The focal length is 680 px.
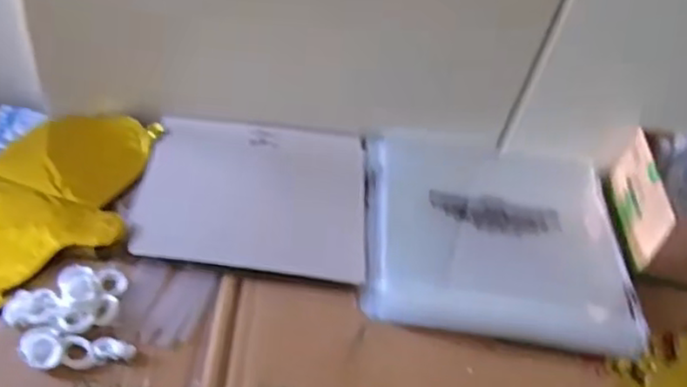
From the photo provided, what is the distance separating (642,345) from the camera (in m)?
0.572

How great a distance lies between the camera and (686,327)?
2.025 feet

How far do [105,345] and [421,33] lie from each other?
0.474 metres

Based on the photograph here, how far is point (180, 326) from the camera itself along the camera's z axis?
20.24 inches

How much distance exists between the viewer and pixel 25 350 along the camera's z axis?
18.24 inches

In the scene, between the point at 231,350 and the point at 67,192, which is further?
the point at 67,192

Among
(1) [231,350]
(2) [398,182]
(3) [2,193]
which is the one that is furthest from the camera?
(2) [398,182]

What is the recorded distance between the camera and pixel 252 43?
2.397 ft

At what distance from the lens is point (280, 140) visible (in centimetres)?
66.4

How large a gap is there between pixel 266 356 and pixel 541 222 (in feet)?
0.939

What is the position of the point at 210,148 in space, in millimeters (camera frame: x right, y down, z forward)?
(-130, -43, 645)

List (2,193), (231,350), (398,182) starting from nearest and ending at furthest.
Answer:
(231,350)
(2,193)
(398,182)

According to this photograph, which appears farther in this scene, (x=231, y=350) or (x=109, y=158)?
(x=109, y=158)

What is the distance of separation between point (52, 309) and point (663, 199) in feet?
1.652

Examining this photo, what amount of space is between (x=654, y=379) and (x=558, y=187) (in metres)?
0.198

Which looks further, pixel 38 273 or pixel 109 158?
pixel 109 158

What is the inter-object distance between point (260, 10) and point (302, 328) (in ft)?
1.175

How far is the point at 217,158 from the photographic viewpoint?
63.6 cm

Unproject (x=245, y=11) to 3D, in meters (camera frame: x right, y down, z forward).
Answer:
(-0.107, -0.190, 0.720)

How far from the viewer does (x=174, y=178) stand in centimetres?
61.2

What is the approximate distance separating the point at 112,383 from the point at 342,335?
0.181 metres

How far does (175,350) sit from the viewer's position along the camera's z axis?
1.637 feet

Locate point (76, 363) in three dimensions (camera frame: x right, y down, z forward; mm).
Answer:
(-197, 124, 470)
